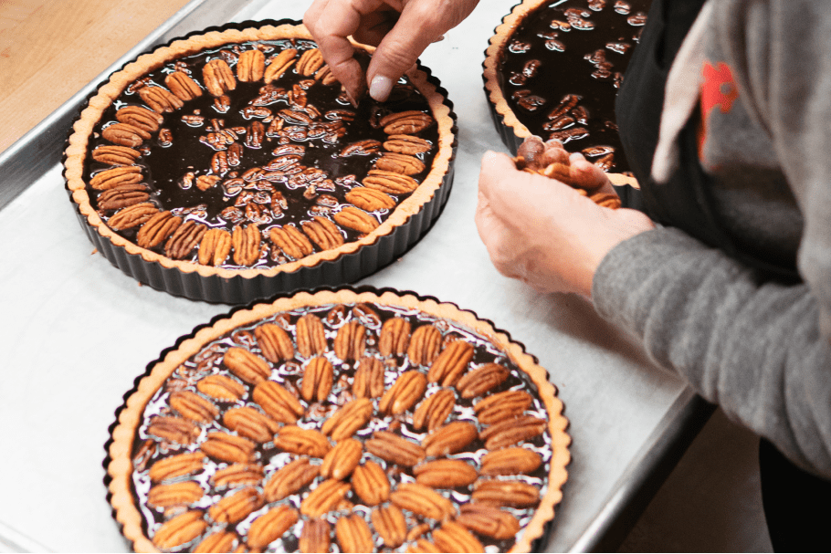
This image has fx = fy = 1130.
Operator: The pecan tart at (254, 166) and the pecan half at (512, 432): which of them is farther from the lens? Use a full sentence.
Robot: Ranking the pecan tart at (254, 166) and the pecan half at (512, 432) by depth, the farther comes out as the pecan tart.
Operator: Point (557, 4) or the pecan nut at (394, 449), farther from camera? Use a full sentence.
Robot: Checking point (557, 4) against the pecan nut at (394, 449), the farther from the camera turns out to be point (557, 4).
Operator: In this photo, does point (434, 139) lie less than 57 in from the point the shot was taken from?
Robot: Yes
